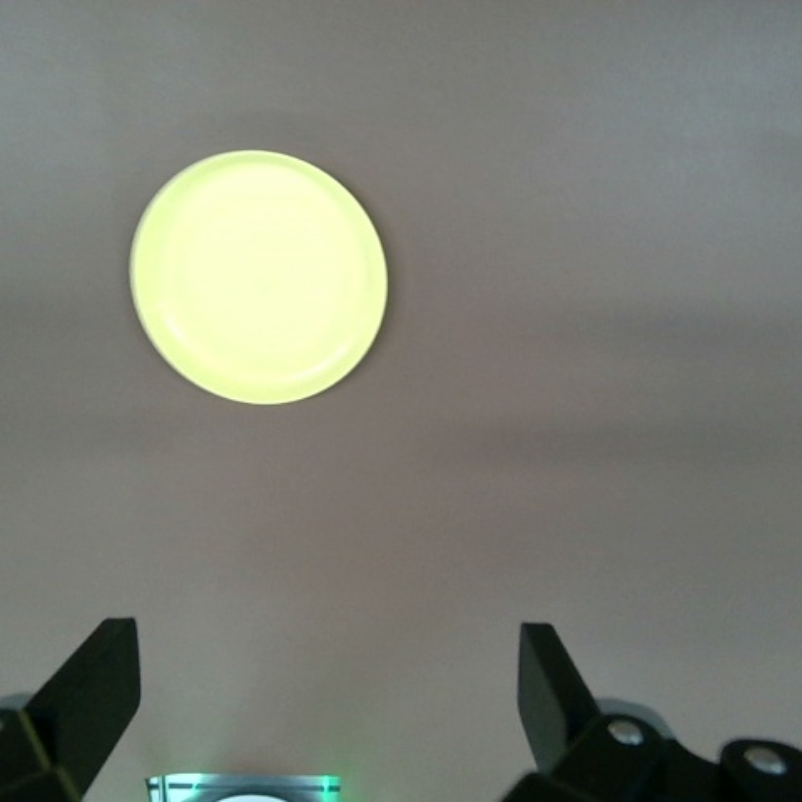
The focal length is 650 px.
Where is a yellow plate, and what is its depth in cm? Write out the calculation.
Position in the image: (258, 266)
Endpoints: (165, 185), (350, 369)
Apparent size = √((350 - 165)² + (369 - 185)²) = 261 px
Actual size ≈ 18.6 cm
Depth = focal length · actual size / apparent size = 650 · 18.6 / 261 = 46.3 cm
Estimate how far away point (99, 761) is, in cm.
12.9
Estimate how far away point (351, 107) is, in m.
0.448
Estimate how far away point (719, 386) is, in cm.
52.3
